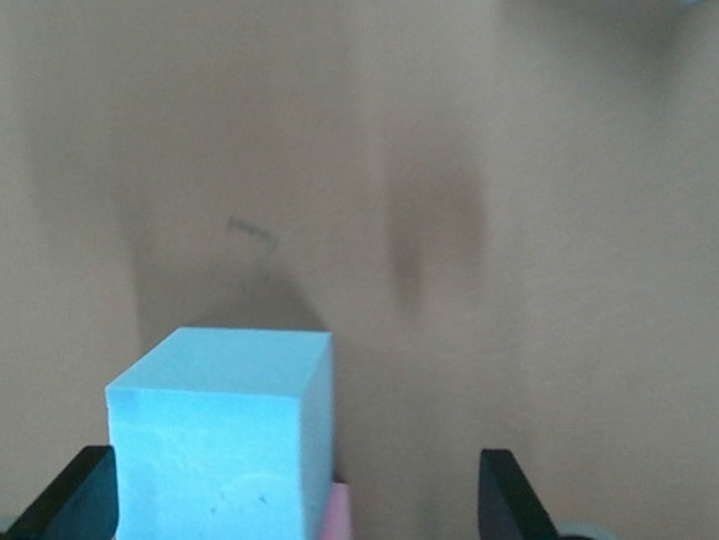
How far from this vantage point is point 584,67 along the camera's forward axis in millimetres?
200

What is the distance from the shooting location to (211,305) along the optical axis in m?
0.231

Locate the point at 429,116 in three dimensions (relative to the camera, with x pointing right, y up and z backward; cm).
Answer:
(2.4, 5.2, -20.9)

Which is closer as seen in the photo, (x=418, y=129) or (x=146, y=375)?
(x=146, y=375)

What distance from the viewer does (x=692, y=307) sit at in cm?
21.3

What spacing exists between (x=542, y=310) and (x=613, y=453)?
6.0cm

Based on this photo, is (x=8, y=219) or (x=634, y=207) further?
(x=8, y=219)

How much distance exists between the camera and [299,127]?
214mm

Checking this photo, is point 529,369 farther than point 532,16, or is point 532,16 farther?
point 529,369

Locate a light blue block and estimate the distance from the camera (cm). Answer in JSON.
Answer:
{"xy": [230, 475], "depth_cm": 17.6}

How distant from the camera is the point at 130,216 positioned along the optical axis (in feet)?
0.744

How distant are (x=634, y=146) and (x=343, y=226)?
3.96 inches

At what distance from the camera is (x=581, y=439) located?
22.7 centimetres

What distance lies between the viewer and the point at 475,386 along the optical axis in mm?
227

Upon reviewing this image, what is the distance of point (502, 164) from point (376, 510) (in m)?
0.139

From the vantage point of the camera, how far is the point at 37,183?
22.8 cm

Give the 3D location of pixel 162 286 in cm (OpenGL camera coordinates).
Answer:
(-7.5, -0.6, -23.1)

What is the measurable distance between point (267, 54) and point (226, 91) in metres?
0.019
